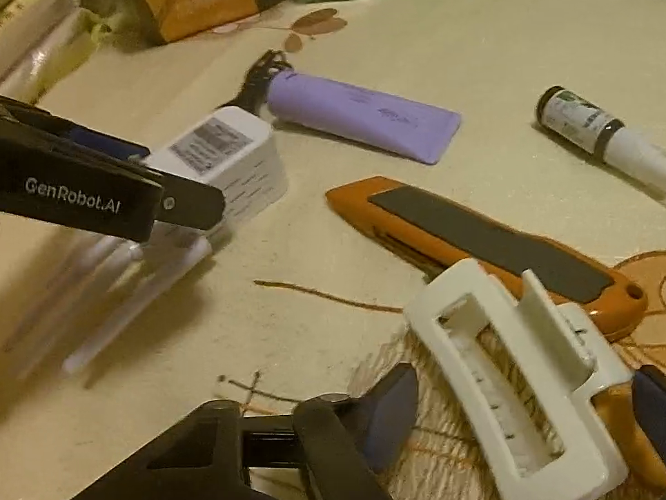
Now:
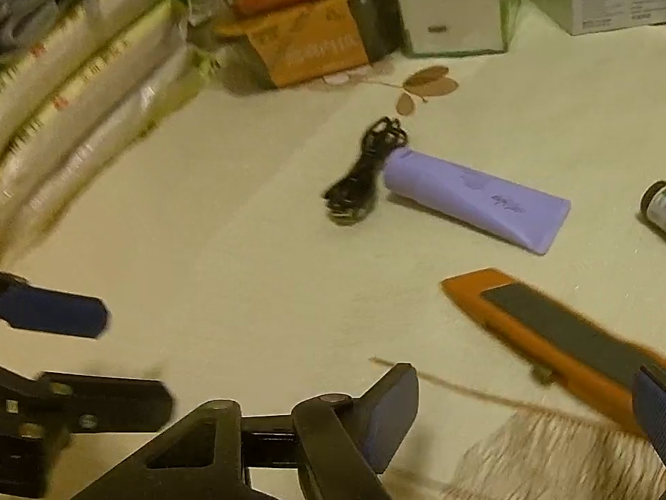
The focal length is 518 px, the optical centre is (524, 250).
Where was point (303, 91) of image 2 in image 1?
[191, 42]
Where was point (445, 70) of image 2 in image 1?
[334, 12]
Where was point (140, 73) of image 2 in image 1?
[33, 37]
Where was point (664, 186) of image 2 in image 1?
[560, 90]
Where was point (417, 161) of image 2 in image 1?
[302, 82]
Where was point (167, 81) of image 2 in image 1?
[58, 45]
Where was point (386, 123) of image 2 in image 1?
[270, 56]
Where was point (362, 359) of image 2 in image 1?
[242, 280]
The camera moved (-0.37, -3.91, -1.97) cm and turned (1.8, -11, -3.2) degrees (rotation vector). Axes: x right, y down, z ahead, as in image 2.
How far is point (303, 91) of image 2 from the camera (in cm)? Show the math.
Same point in image 1: (191, 42)
Lens distortion: too large to triangulate
Depth ≈ 44.4 cm
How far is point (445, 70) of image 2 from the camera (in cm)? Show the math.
Same point in image 1: (334, 12)
Lens distortion: too large to triangulate
Depth ≈ 44.0 cm
